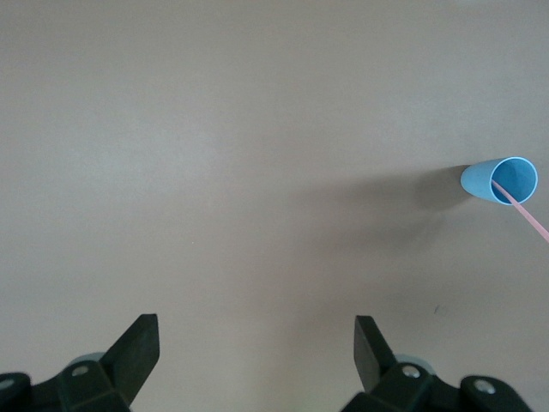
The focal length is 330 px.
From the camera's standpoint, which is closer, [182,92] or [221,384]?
[182,92]

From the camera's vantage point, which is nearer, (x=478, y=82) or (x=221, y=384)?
(x=478, y=82)

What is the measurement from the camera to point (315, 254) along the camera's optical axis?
0.640 m

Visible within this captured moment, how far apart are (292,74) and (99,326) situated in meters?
0.607

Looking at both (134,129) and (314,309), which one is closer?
(134,129)

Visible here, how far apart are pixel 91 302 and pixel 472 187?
2.439 ft

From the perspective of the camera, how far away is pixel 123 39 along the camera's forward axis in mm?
581

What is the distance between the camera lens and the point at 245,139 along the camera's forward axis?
609 millimetres

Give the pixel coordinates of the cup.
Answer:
(500, 181)

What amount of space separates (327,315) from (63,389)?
601 mm

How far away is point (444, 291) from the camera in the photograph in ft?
2.154

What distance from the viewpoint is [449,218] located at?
2.094 feet

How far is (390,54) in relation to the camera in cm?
59.7

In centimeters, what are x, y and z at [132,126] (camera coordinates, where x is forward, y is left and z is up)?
(60.1, 26.3, 15.1)

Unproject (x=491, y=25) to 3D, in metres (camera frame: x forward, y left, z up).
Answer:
(0.595, -0.388, 0.333)

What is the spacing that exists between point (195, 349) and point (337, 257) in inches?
13.22

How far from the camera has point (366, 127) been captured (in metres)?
0.612

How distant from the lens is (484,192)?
557 mm
